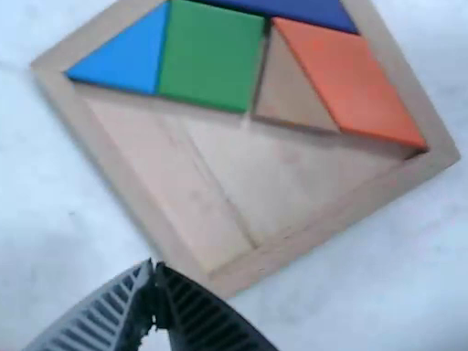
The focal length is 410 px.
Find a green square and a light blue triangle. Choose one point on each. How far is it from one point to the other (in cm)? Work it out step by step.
Green square: pixel (209, 55), depth ≈ 15.5 cm
Light blue triangle: pixel (124, 59), depth ≈ 15.6 cm
Difference in the image plane ≈ 3.2 cm
Depth difference = 15.6 - 15.5 = 0.1 cm
Straight-line distance = sqrt(difference in the image plane^2 + depth difference^2) = sqrt(3.2^2 + 0.1^2) = 3.2 cm
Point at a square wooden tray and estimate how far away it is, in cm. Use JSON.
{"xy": [114, 170], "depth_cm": 16.4}
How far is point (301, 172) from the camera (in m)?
0.170
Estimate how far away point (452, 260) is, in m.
0.177
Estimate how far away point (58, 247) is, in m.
0.178
